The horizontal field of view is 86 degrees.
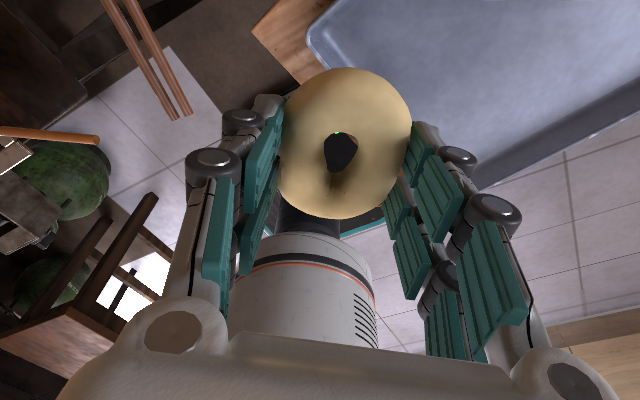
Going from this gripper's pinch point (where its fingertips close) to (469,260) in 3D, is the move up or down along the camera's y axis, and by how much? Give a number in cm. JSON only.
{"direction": "down", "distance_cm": 2.6}

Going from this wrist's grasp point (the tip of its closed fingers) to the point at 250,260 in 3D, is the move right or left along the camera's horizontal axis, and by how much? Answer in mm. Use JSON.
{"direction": "left", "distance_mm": 32}

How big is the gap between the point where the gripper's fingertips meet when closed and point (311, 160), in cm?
1.4

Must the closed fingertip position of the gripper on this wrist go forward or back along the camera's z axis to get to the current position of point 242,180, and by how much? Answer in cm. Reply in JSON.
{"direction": "back", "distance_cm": 3.5}

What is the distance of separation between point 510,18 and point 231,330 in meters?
0.548

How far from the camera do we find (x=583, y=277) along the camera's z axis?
4.940ft

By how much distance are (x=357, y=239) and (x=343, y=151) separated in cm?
57.9

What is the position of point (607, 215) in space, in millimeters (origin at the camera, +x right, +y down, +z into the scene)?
(1061, 57, 1278)

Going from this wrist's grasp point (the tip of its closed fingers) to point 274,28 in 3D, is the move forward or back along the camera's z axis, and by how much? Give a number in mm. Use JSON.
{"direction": "forward", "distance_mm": 246}

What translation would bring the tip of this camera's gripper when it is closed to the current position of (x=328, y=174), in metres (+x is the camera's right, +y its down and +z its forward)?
(-0.004, -0.003, 0.022)

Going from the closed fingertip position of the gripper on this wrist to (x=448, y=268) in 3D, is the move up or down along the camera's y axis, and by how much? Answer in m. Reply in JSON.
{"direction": "down", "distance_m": 0.033}

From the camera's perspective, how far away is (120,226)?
1.409m

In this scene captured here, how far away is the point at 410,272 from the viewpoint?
125 millimetres

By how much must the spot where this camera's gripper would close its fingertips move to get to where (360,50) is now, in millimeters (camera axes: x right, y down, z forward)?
(39, -164, 255)

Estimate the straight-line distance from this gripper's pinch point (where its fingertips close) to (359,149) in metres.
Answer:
0.016

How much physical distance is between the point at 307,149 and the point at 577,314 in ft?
6.785

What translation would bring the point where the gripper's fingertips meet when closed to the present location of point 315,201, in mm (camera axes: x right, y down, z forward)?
(-10, 11, 17)

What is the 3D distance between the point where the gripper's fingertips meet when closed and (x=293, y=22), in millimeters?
309

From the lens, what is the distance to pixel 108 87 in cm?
103.3

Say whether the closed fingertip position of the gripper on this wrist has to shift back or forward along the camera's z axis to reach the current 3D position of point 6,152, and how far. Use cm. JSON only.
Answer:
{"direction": "forward", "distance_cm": 12.6}
